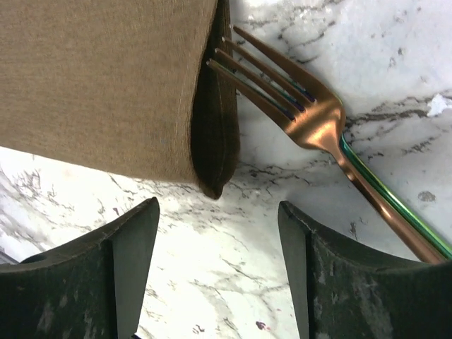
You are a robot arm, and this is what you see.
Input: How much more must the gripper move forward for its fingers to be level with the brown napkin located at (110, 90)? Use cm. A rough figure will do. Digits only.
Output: 7
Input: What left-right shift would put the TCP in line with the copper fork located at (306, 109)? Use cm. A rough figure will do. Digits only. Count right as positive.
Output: 4
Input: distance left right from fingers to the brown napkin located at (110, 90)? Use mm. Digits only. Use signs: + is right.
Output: -68
